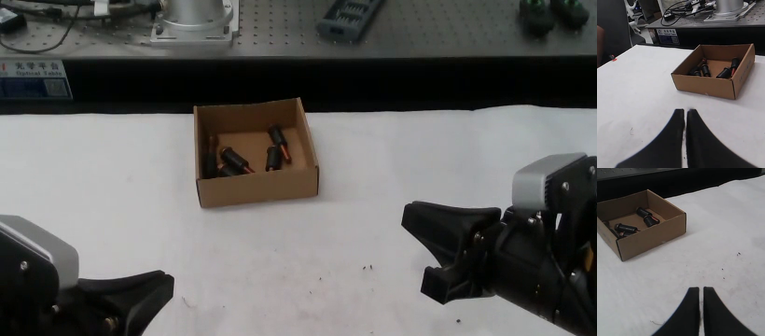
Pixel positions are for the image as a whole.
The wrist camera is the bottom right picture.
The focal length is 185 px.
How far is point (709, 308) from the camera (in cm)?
8.9
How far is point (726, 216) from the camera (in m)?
0.483
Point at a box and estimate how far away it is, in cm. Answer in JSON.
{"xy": [649, 237], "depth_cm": 34.5}
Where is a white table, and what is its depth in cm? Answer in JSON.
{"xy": [758, 281], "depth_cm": 31.6}
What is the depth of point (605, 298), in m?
0.273
